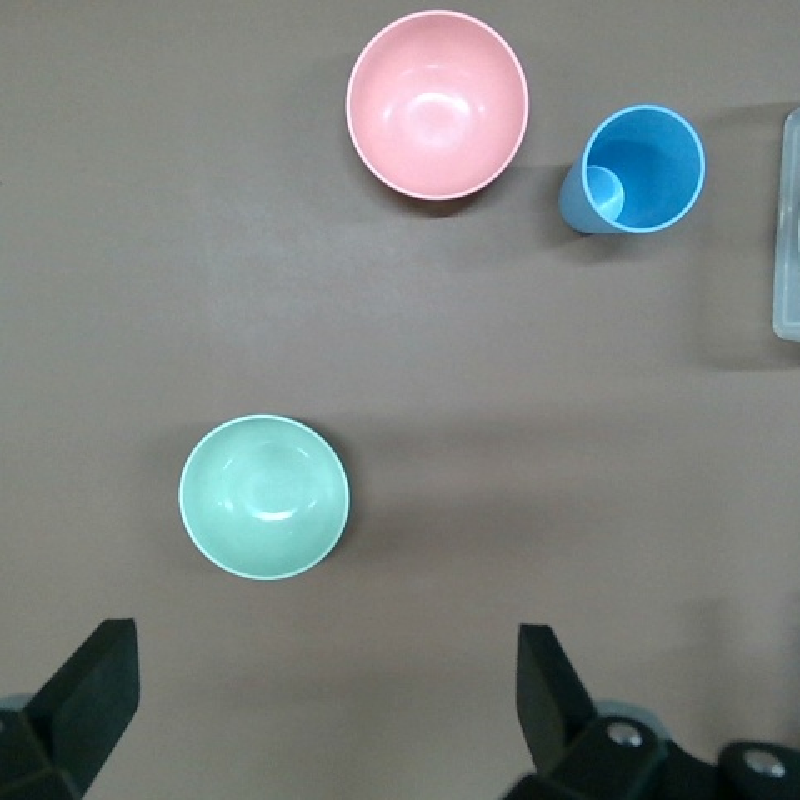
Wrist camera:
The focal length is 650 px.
1. In which lateral direction, left or right, does the green bowl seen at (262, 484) sit relative to the gripper?
left
2. How far ahead along the tool axis is the green bowl from the TCP? (in cm)
approx. 38.9 centimeters
